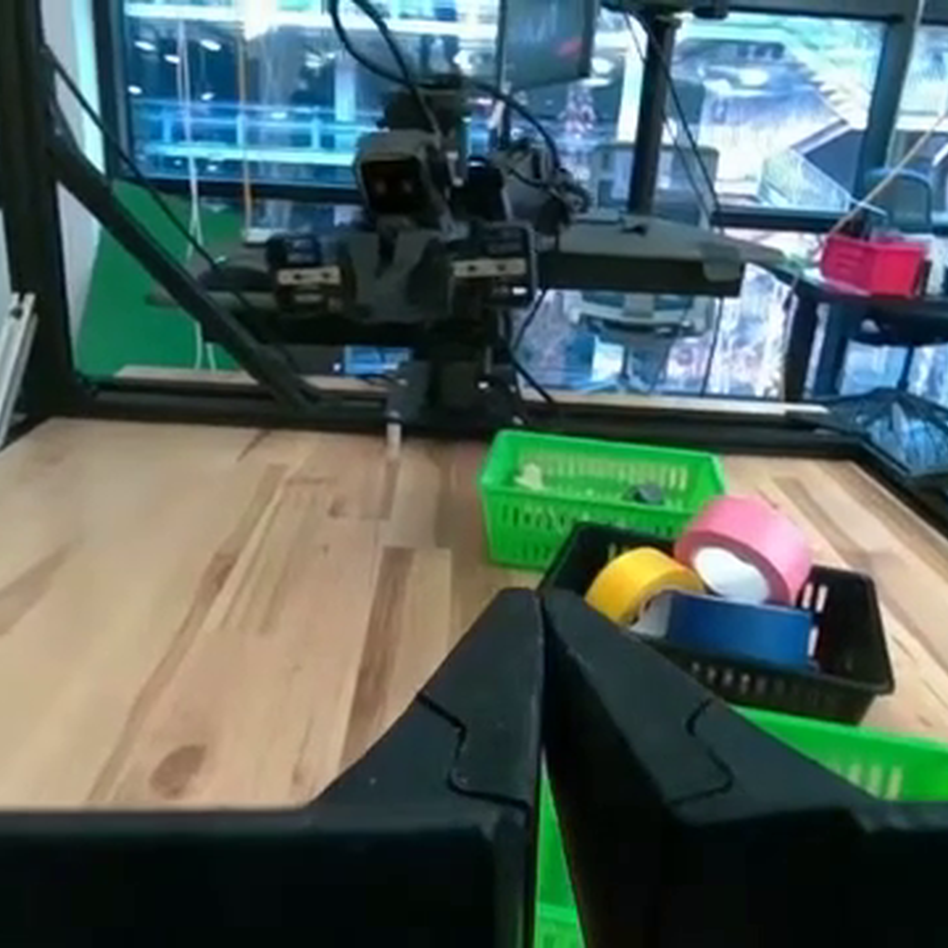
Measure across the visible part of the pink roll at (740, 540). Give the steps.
True size ≈ 5.8 cm
Opposite edges: (694, 521), (810, 570)
Size in pixels = √((810 − 694)² + (570 − 521)²) = 126 px
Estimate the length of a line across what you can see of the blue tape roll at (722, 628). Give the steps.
True size ≈ 5.9 cm
Opposite edges: (671, 620), (809, 640)
Size in pixels = √((809 − 671)² + (640 − 620)²) = 139 px
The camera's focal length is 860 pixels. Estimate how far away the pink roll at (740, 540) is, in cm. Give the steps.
Depth = focal length × true size / size in pixels = 860 × 5.8 / 126 = 39.6 cm
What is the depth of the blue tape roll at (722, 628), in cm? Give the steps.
Depth = focal length × true size / size in pixels = 860 × 5.9 / 139 = 36.5 cm
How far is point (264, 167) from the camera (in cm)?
349.4
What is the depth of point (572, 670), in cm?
8.3
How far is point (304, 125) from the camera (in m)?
3.437
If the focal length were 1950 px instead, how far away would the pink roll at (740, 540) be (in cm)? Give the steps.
Depth = focal length × true size / size in pixels = 1950 × 5.8 / 126 = 89.8 cm
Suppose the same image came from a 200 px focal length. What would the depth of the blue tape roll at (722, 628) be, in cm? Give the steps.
Depth = focal length × true size / size in pixels = 200 × 5.9 / 139 = 8.5 cm
